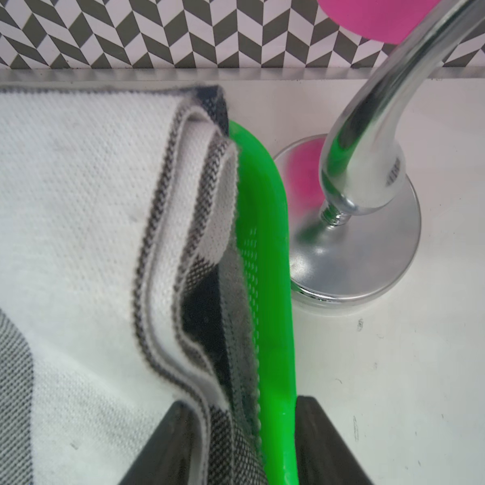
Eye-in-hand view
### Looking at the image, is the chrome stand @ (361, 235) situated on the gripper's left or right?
Right

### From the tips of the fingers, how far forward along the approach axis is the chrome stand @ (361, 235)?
0.158 meters

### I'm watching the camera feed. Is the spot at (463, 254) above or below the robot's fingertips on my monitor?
Above

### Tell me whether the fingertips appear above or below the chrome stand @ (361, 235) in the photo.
Below

